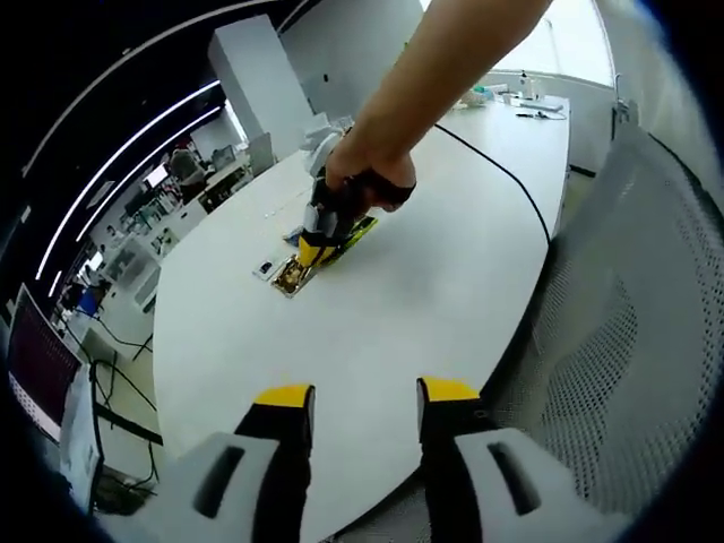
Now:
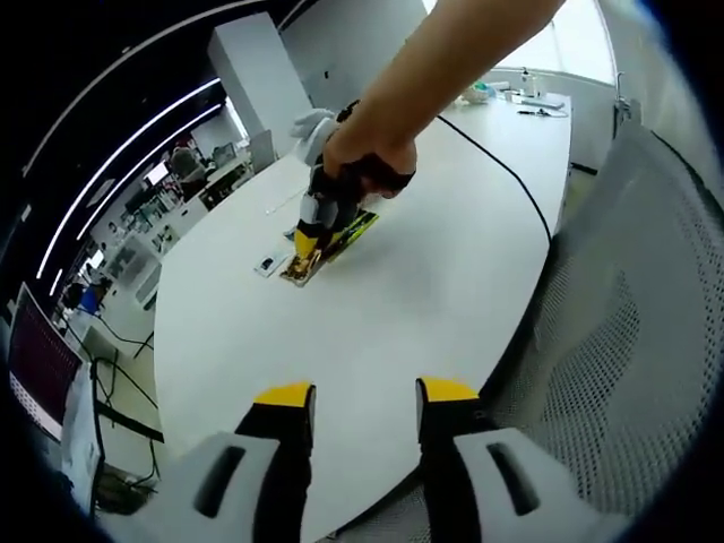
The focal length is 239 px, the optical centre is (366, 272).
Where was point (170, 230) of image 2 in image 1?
[169, 232]
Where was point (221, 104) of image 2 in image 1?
[220, 107]
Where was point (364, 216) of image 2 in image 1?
[363, 220]
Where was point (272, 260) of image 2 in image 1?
[270, 264]
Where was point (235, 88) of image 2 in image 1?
[235, 91]
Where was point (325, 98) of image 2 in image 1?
[324, 102]
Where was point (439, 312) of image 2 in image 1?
[438, 315]
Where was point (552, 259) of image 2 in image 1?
[551, 262]
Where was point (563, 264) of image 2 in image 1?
[561, 266]
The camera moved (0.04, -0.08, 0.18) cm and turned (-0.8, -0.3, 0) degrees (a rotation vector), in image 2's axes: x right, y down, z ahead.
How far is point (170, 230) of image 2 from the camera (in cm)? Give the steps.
Match in image 1: (169, 232)
Lens distortion: too large to triangulate
Estimated depth ≈ 168.5 cm
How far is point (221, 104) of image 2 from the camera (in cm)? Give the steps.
Match in image 1: (220, 107)
Lens distortion: too large to triangulate
Estimated depth ≈ 380.0 cm
